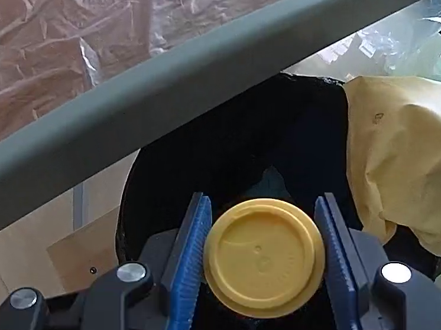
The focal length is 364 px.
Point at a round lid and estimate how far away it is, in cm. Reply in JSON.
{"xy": [264, 257], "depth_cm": 9.2}
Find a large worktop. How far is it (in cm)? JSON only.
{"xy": [41, 18], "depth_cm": 14.1}
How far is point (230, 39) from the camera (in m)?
0.129
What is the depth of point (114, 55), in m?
0.137
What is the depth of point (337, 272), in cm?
8.3
